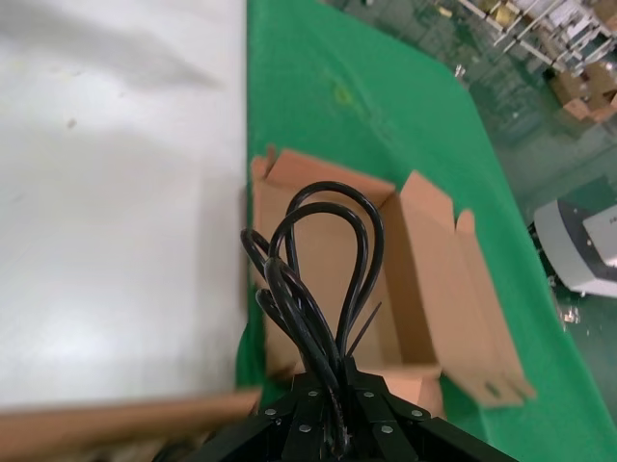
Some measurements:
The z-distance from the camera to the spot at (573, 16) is 4.29 metres.
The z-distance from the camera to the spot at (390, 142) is 0.65 metres.
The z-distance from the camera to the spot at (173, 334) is 0.34 metres.
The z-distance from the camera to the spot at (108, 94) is 0.43 metres.
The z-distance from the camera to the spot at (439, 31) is 3.51 metres.
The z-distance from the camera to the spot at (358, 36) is 0.79 metres.
